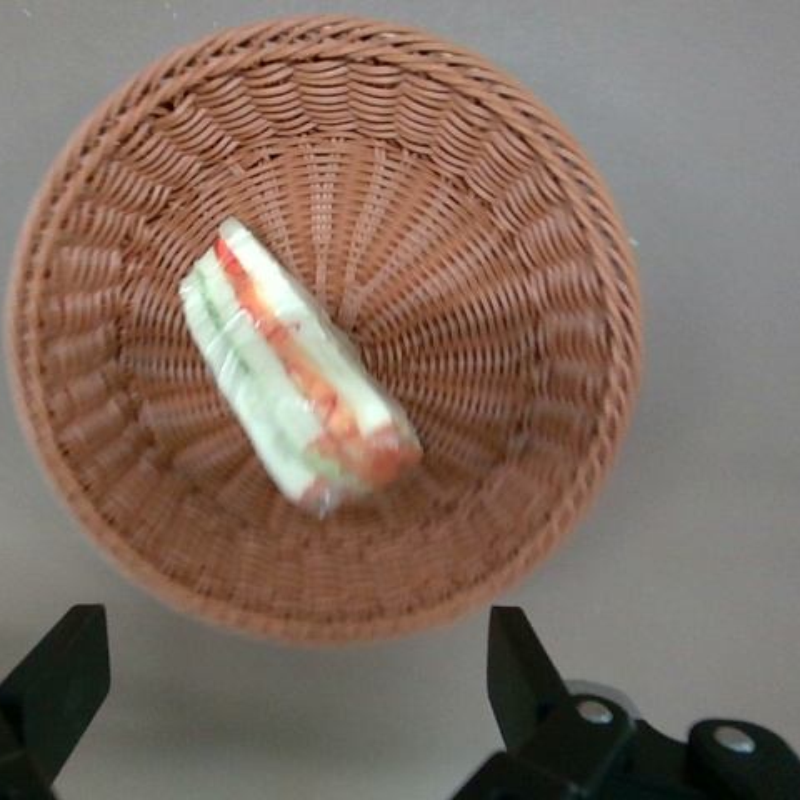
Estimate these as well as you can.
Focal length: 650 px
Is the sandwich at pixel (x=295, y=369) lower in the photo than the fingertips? no
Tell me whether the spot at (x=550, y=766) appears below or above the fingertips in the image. below
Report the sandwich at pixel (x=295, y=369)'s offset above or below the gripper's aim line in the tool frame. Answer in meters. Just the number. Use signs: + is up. 0.05
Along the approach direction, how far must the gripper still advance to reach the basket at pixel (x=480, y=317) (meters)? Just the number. 0.18
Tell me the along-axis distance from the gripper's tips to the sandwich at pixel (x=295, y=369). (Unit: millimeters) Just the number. 96
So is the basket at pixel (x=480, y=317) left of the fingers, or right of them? right
